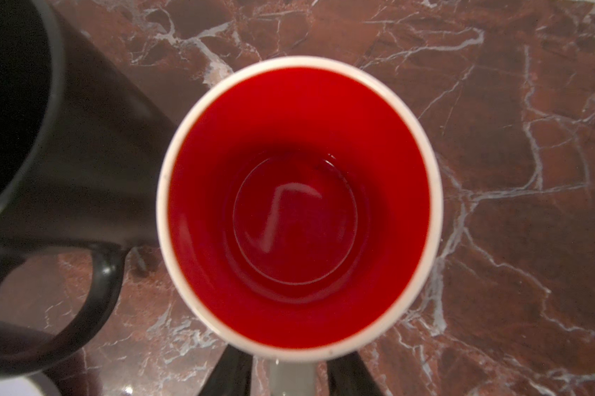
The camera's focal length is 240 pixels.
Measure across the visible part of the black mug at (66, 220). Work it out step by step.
Physical size ≈ 12.0 cm
Endpoints: (66, 23), (66, 357)
Size in pixels = 357 - 23 = 334 px
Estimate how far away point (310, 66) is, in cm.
7.5
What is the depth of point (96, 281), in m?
0.121
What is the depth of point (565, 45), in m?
0.164
